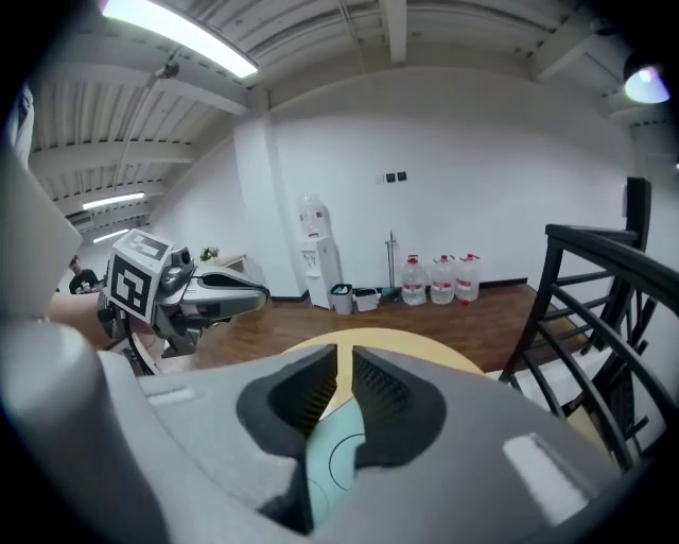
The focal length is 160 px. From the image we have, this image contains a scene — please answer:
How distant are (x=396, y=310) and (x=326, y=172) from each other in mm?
1679

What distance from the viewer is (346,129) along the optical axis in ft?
4.440

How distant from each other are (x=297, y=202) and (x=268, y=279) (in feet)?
3.619

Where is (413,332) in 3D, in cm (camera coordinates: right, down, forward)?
(61.2, 55.3, 132.6)

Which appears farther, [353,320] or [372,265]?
[372,265]

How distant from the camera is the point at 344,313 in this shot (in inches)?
68.18

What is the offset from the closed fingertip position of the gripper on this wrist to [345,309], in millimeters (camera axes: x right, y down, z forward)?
(9, 378, 1618)

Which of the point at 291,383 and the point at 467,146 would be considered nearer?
the point at 291,383

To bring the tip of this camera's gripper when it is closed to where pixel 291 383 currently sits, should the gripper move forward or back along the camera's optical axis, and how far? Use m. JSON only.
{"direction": "back", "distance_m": 0.039}

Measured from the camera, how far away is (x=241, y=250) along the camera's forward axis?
225.2 centimetres

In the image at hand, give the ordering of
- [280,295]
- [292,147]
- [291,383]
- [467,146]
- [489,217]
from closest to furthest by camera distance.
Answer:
[291,383] < [467,146] < [489,217] < [292,147] < [280,295]

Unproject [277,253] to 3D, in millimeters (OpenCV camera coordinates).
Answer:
(-823, -208, 1852)

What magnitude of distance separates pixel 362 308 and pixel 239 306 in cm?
166.6

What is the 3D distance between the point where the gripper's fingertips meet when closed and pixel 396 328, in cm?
147.4

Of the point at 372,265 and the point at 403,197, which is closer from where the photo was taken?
the point at 403,197

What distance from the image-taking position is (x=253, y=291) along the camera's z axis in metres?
0.168

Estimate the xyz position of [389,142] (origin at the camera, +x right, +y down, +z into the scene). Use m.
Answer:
(0.447, -1.277, 1.325)

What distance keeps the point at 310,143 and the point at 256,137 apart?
0.653 m

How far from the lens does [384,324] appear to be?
1482 millimetres

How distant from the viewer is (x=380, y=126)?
4.185 ft

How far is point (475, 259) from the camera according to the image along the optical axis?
54.93 inches

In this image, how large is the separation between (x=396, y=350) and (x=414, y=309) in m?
1.366

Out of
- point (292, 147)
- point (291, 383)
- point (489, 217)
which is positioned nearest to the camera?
point (291, 383)

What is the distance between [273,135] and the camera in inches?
57.98

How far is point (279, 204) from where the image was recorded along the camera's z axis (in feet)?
5.511

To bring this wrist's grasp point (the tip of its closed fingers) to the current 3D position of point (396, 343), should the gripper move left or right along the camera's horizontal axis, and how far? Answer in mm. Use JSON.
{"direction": "right", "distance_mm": 149}

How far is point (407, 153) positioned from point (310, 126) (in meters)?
1.103
